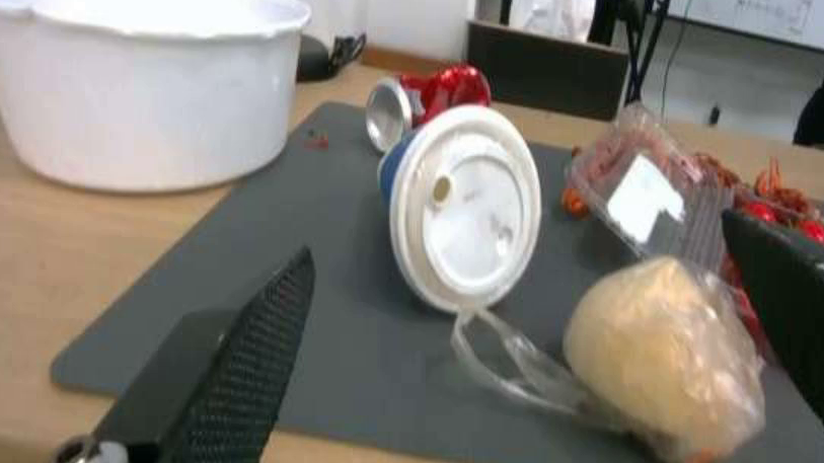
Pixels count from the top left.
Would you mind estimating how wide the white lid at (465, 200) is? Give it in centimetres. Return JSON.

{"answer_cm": 8.7}

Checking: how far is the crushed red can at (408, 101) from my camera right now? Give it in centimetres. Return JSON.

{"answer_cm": 44.1}

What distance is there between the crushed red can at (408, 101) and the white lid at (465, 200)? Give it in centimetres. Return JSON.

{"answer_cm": 19.4}

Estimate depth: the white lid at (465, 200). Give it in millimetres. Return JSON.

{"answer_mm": 266}

